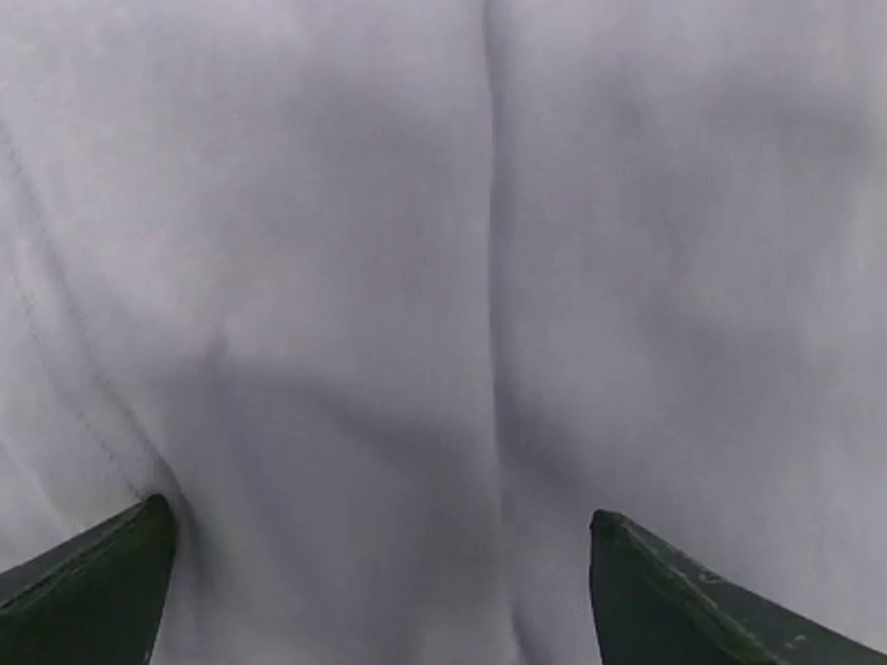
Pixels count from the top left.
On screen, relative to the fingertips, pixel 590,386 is higher.
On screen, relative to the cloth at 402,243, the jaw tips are lower.
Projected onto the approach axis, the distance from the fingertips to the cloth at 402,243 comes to 0.039 m.
